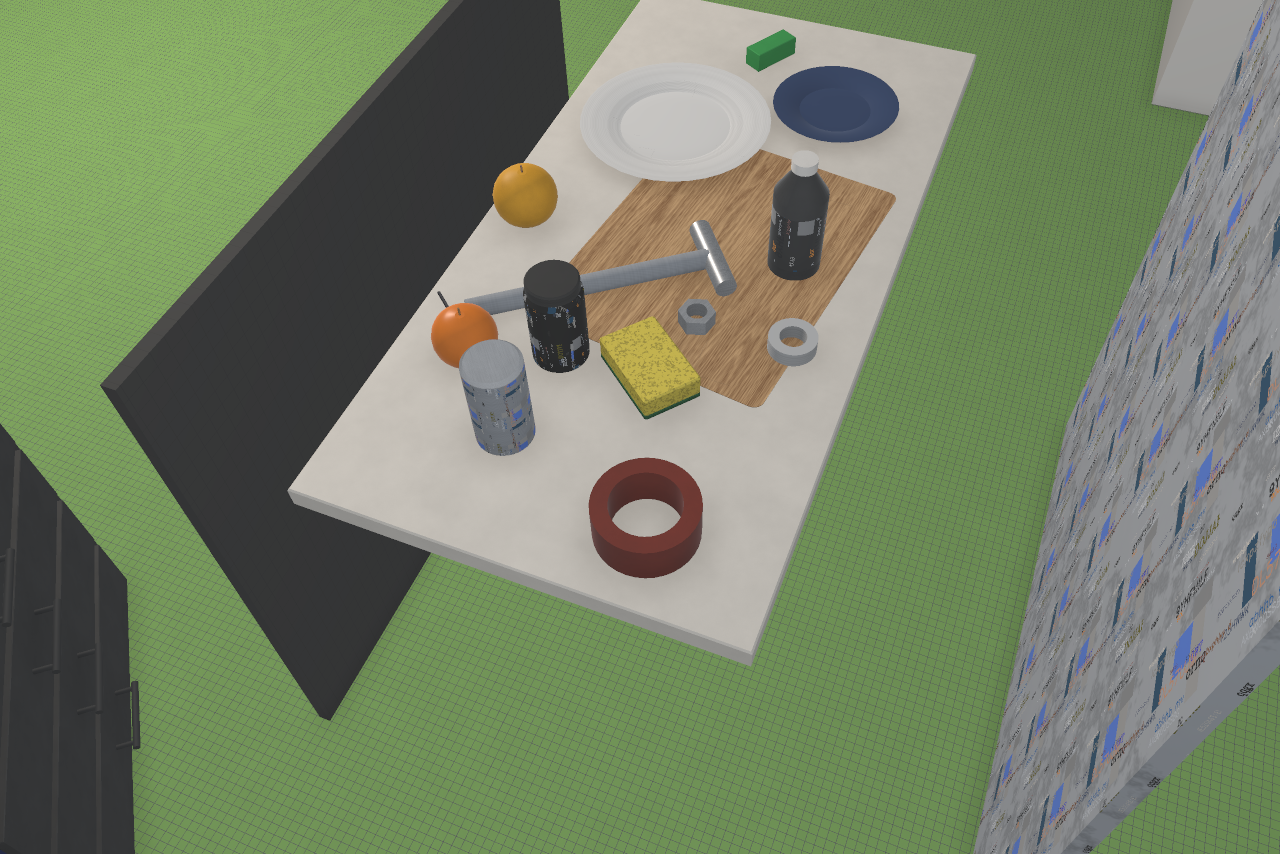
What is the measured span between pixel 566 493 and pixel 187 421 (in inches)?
17.71

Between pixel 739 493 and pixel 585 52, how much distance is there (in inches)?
82.46

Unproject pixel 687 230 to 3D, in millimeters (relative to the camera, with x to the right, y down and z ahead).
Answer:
(60, -250, 1385)

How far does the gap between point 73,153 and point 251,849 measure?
74.19 inches

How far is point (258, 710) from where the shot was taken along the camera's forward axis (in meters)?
1.807

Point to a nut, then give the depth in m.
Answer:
[699,310], 1.288 m

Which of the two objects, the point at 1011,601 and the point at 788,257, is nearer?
the point at 788,257

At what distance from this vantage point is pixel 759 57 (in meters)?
1.566

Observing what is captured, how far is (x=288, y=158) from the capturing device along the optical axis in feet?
8.804

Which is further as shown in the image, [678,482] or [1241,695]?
[678,482]

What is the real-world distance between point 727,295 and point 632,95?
0.408m

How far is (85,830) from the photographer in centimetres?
150.7

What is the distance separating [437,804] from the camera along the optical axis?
5.589 feet

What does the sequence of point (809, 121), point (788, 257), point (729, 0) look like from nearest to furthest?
1. point (788, 257)
2. point (809, 121)
3. point (729, 0)

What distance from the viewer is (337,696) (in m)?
1.792

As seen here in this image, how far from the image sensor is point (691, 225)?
136.0 centimetres

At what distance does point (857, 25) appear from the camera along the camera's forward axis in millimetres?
2959

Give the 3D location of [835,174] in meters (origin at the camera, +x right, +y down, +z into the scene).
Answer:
(0.259, -0.335, 1.443)
